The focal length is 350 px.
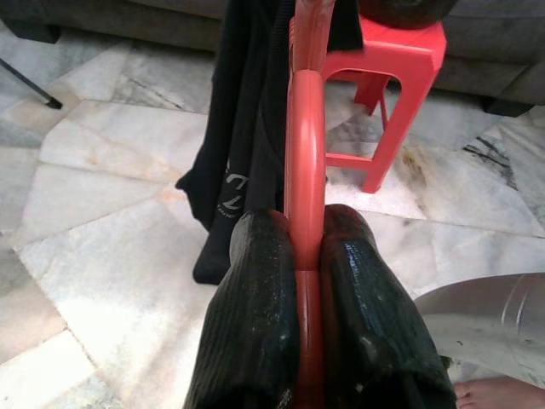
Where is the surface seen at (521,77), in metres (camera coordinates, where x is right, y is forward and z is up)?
(0.717, 1.004, 0.374)

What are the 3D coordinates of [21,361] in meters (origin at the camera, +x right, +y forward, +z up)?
(-0.507, 0.699, -0.312)

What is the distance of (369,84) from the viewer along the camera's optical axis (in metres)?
1.060

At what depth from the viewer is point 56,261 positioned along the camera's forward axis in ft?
2.603

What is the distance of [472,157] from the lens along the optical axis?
107.1cm

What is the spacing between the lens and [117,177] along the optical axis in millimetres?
902

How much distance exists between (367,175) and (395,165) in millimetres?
161

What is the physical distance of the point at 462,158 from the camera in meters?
1.064

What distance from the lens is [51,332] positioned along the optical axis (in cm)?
72.7

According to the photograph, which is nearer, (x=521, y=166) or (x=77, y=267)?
(x=77, y=267)

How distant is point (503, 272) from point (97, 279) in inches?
39.87

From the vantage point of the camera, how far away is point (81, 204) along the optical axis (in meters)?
0.860

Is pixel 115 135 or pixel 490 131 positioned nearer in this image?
pixel 115 135

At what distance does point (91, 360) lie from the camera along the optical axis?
0.711 m

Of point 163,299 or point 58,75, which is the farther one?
point 58,75

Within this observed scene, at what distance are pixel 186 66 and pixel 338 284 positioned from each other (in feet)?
3.803

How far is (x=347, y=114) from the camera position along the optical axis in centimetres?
110.2

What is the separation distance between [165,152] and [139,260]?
30.7 centimetres

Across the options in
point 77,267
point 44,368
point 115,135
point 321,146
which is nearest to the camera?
point 321,146

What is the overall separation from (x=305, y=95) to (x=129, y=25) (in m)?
1.081

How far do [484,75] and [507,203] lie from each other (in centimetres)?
37.9

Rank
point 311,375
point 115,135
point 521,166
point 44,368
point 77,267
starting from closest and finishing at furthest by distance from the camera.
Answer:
point 311,375, point 44,368, point 77,267, point 115,135, point 521,166

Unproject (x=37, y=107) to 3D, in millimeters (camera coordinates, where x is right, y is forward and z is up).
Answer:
(-663, 972, 275)
